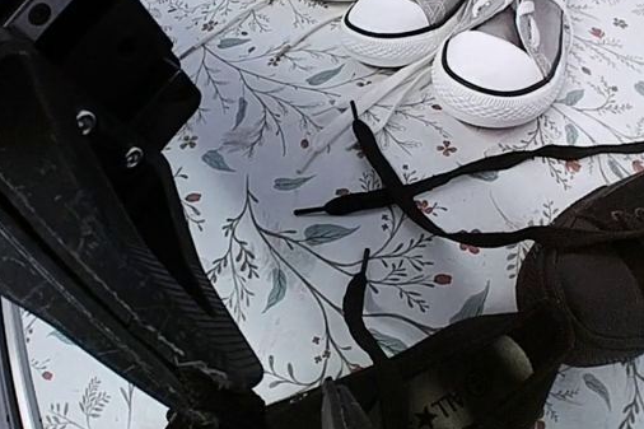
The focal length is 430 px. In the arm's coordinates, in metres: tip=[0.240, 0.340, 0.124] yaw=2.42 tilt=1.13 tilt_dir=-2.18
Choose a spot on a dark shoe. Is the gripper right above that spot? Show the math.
Dark shoe: pixel (609, 288)
Where the gripper would land: (267, 406)
Offset right in the image: about 0.135 m
Offset up in the image: about 0.034 m
Image right, in the arm's axes = (cos(yaw), sin(yaw)) = (cos(2.42), sin(2.42)) = (-0.751, 0.661)
Image up, in the arm's axes = (-sin(yaw), cos(yaw)) = (-0.661, -0.751)
Move = offset right * image right + offset up * image up = 0.135 * (-0.751, 0.661) + 0.034 * (-0.661, -0.751) = (-0.124, 0.064) m
Target = tip + move = (0.240, 0.340) + (-0.124, 0.064) = (0.116, 0.404) m
Length of the move = sqrt((-0.124)^2 + 0.064^2) = 0.140 m
Lined up (within 0.02 m)? 0.140 >= 0.02, so no
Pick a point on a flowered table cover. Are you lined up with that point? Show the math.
Flowered table cover: pixel (280, 269)
Where the gripper would land: (267, 406)
Offset right in the image: about -0.020 m, after correcting for the viewing angle (in raw pixels, the point is right of the landing spot)
Offset up in the image: about 0.097 m
Image right, in the arm's axes = (cos(yaw), sin(yaw)) = (cos(2.42), sin(2.42)) = (-0.751, 0.661)
Image up, in the arm's axes = (-sin(yaw), cos(yaw)) = (-0.661, -0.751)
Move = offset right * image right + offset up * image up = -0.020 * (-0.751, 0.661) + 0.097 * (-0.661, -0.751) = (-0.049, -0.086) m
Target = tip + move = (0.240, 0.340) + (-0.049, -0.086) = (0.191, 0.254) m
Length of the move = sqrt((-0.049)^2 + (-0.086)^2) = 0.099 m
Lined up (within 0.02 m)? 0.099 >= 0.02, so no
